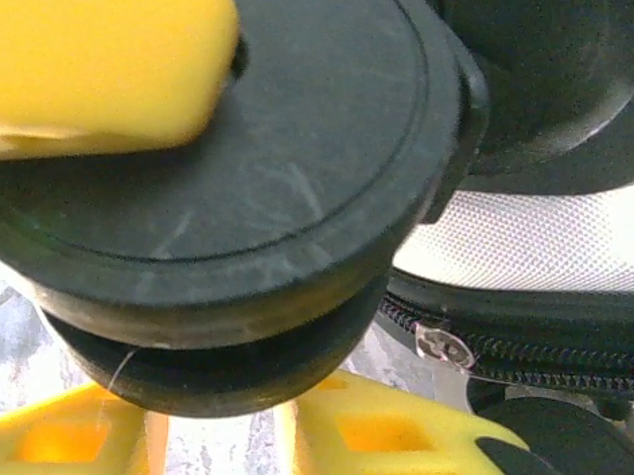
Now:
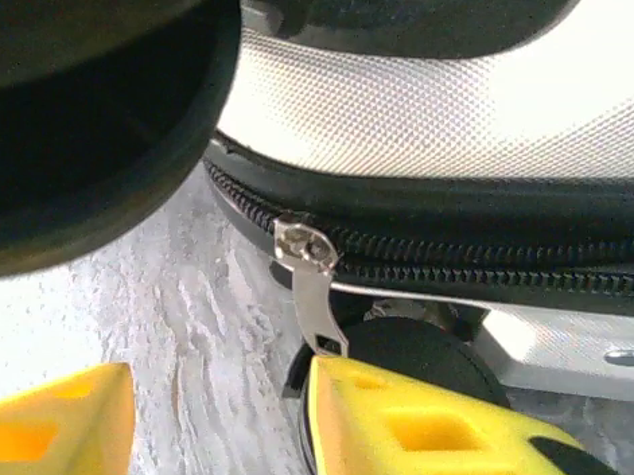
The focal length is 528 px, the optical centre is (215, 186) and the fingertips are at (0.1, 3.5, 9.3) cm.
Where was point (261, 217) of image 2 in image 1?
[403, 319]
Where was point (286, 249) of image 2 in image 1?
[426, 349]
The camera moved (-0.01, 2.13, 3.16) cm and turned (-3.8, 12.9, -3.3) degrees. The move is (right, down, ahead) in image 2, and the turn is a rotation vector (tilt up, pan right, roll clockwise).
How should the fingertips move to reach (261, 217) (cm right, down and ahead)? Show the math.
Same point in image 1: (403, 319)
Lens distortion: small
Without the rotation = (403, 319) rotated by (3.8, -12.9, 3.3) degrees = (269, 283)
Shift in y = 283 − 217 = 66 px
Pixels from centre = 283 − 186 = 97 px
Depth = (focal length × move down − pixels from centre × move ahead) / shift = (528 × 2.13 − 97 × 3.16) / 66 = (1124.64 − 306.52) / 66 = 818.12 / 66 = 12.4 cm
Right of the camera = (x − centre x) × depth / focal length = (261 − 215) × 12.4 / 528 = 1.1 cm
Down from the camera = (y − centre y) × depth / focal length = (217 − 186) × 12.4 / 528 = 0.7 cm
From the fingertips = (right, down, depth) − fingertips = (1.1, 0.7, 12.4) − (0.1, 3.5, 9.3) = (1.0, -2.8, 3.1) cm
Would the fingertips close on that exact spot? no
